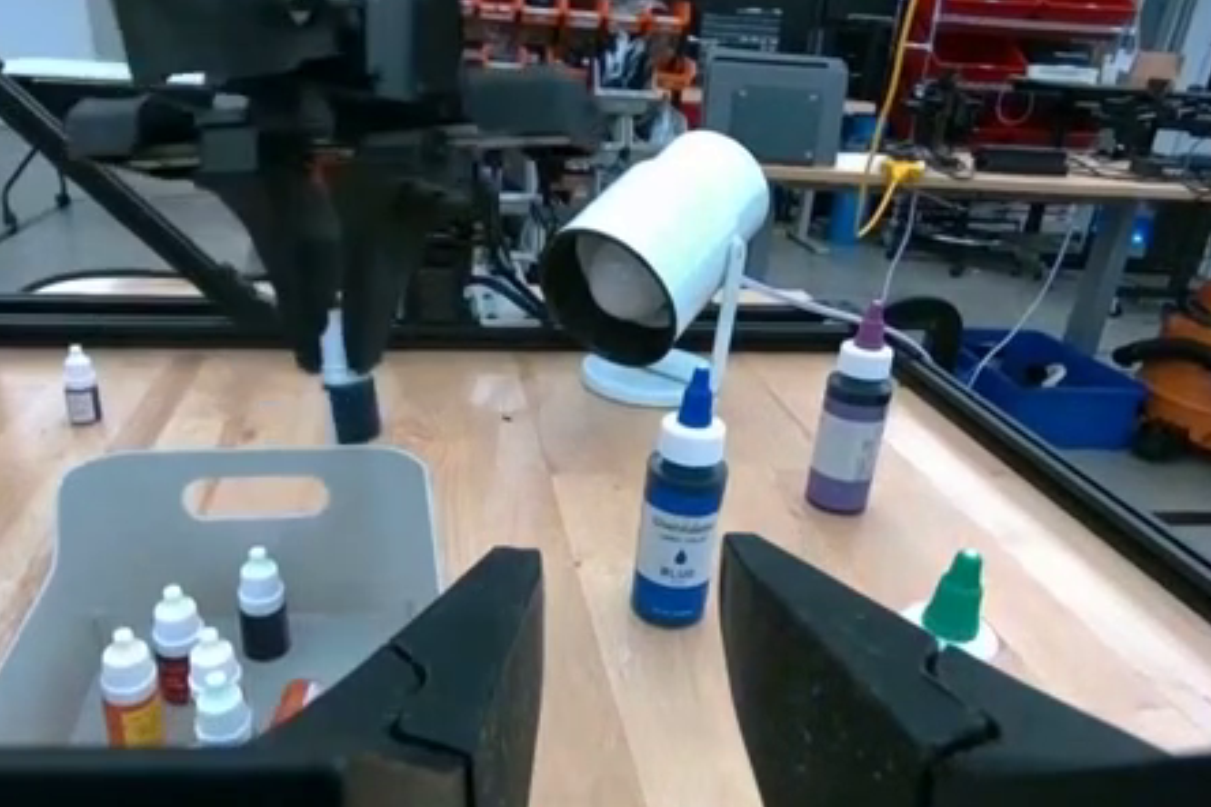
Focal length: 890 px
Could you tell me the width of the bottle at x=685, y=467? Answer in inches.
1.3
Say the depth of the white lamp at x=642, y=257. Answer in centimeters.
50.9
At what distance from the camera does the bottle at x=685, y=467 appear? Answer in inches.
13.9
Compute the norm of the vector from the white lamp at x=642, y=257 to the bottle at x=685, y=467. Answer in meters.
0.192
